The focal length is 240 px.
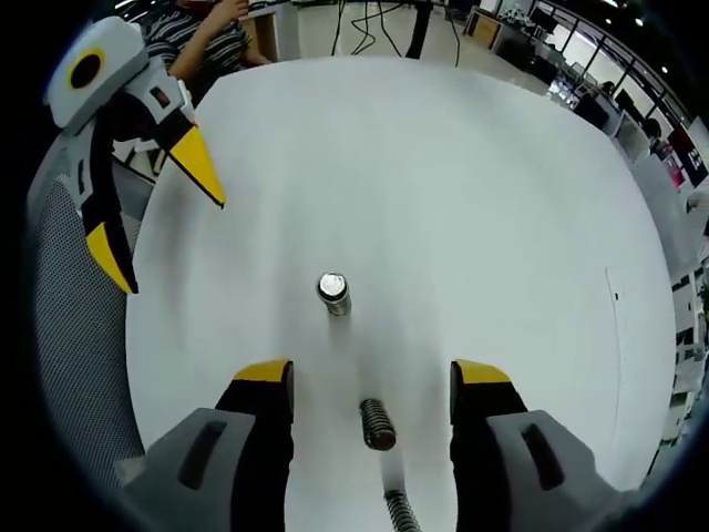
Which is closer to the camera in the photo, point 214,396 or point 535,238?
point 214,396

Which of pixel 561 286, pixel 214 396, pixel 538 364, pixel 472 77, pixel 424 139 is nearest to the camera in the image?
pixel 214 396

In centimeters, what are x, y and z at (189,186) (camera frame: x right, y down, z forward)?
(-18.5, -7.9, 19.0)

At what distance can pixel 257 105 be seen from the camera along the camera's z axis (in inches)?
9.49

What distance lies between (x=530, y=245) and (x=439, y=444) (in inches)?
7.70

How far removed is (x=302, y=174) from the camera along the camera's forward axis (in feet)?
0.650

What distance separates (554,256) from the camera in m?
0.187

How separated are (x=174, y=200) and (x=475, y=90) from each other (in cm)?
47.9

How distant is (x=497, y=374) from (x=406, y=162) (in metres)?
0.195

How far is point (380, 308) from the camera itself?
0.160 metres

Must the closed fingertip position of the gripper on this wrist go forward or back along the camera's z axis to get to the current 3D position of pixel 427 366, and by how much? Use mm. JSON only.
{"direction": "forward", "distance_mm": 22}

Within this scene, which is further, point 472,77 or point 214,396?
point 472,77

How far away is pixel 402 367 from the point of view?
0.481ft

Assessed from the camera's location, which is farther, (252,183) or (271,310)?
(252,183)

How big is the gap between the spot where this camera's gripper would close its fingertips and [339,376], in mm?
30

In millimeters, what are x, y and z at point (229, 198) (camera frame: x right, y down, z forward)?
(-123, -57, 186)

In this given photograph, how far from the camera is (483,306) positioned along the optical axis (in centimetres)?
16.5

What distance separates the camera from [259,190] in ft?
0.624

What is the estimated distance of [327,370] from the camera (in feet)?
0.468

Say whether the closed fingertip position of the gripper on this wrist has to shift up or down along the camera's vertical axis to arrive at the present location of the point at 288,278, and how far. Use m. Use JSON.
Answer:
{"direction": "up", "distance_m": 0.049}

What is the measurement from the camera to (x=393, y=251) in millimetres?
177

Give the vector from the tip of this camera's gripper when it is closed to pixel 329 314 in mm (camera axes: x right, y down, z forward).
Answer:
(-28, -25, 31)

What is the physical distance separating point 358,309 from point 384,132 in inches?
7.35

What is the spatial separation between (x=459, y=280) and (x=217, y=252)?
0.196 meters

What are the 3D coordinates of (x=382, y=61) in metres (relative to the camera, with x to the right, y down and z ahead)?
(0.034, -0.360, 0.308)

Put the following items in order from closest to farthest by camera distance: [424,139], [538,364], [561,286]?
1. [538,364]
2. [561,286]
3. [424,139]

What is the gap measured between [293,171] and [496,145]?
0.813 ft
